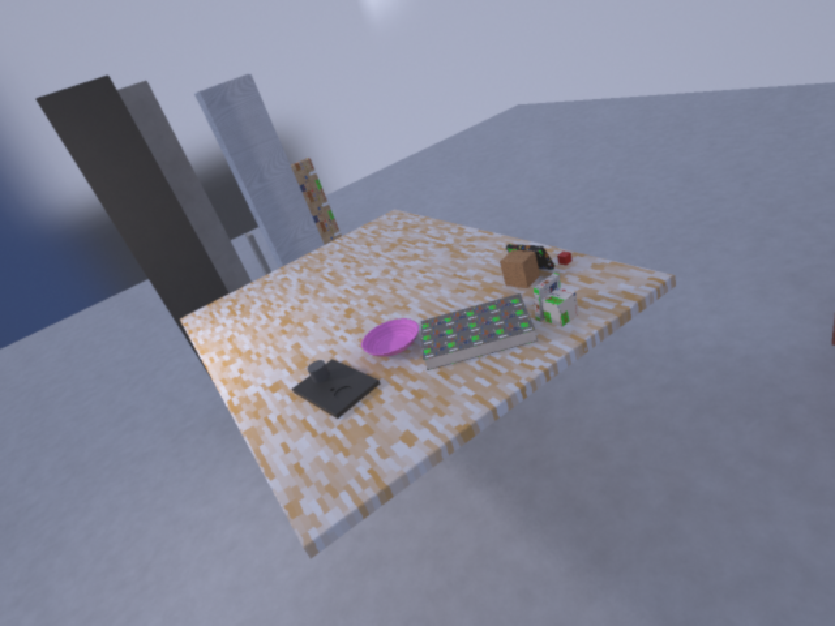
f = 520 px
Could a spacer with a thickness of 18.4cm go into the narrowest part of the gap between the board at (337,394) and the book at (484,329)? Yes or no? no
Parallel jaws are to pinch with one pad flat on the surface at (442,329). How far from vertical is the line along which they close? 0 degrees
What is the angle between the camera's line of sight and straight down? 62 degrees
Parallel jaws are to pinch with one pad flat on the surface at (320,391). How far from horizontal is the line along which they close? 90 degrees
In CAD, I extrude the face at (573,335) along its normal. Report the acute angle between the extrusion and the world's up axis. 0 degrees
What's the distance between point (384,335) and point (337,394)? 20.6cm
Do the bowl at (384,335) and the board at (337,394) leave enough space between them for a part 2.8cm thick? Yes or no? yes
